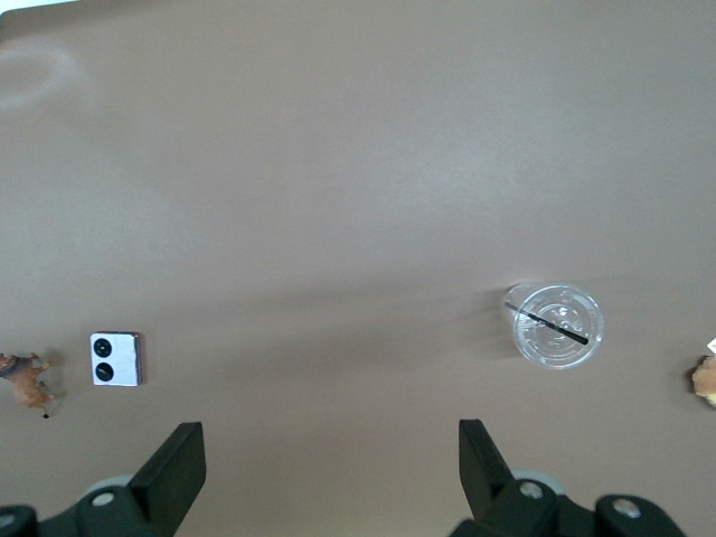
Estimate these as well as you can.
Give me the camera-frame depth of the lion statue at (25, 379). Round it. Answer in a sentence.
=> The lion statue at (25, 379) lies at roughly 70cm from the camera.
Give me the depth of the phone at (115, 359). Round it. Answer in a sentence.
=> The phone at (115, 359) lies at roughly 69cm from the camera.
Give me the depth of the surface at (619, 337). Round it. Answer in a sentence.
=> The surface at (619, 337) lies at roughly 61cm from the camera.
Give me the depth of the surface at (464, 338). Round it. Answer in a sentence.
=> The surface at (464, 338) lies at roughly 63cm from the camera.
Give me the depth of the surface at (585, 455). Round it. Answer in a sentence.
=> The surface at (585, 455) lies at roughly 63cm from the camera.
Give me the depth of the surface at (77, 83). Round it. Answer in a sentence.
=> The surface at (77, 83) lies at roughly 66cm from the camera.
